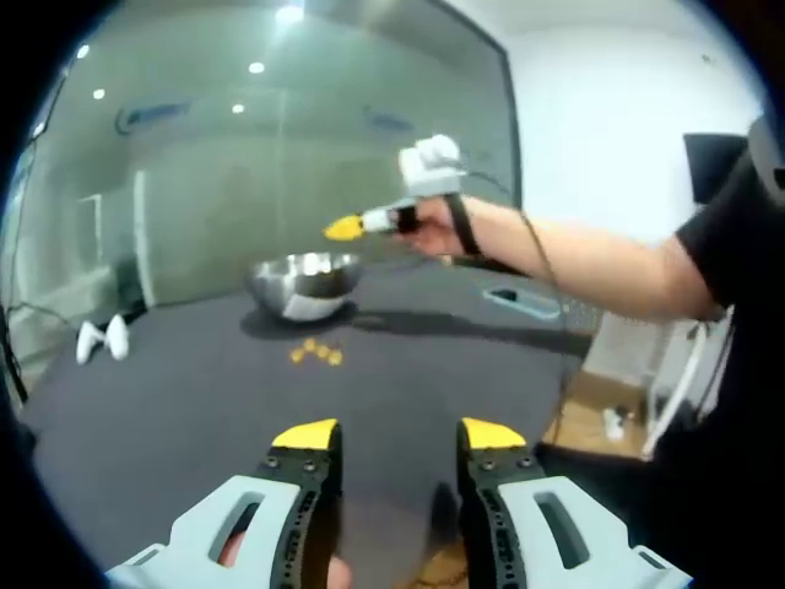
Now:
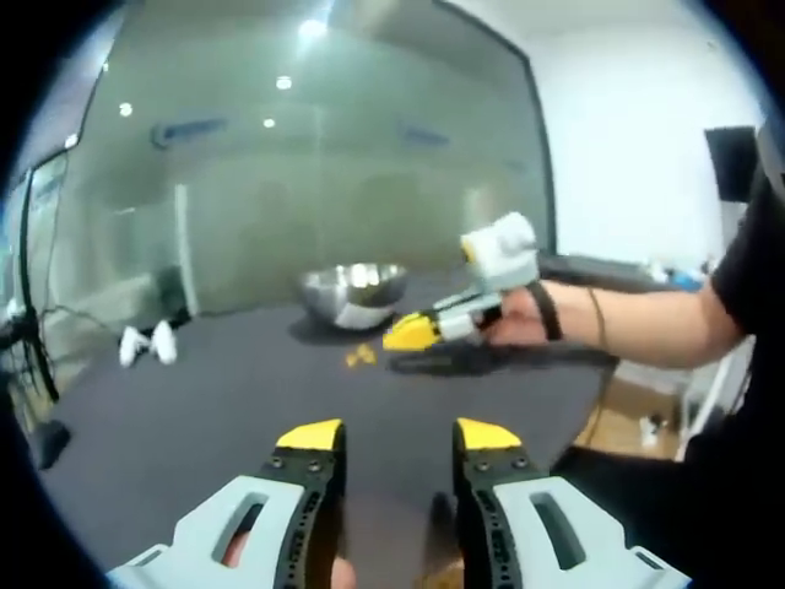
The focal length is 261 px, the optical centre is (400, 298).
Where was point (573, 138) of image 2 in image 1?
[546, 133]
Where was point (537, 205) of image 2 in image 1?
[504, 194]
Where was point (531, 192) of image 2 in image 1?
[499, 181]
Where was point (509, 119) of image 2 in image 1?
[482, 111]
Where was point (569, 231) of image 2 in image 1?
hidden
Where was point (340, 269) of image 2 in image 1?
[291, 258]
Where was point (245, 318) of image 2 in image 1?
[202, 310]
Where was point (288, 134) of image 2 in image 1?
[253, 118]
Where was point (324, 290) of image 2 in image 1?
[272, 280]
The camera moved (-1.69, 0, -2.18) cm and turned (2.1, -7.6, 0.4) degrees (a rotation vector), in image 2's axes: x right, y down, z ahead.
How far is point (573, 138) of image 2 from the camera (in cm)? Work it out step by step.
In image 1: (546, 133)
Lens distortion: too large to triangulate
Estimated depth ~ 106.7 cm
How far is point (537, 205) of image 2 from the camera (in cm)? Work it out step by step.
In image 1: (504, 194)
Lens distortion: too large to triangulate
Estimated depth ~ 127.6 cm
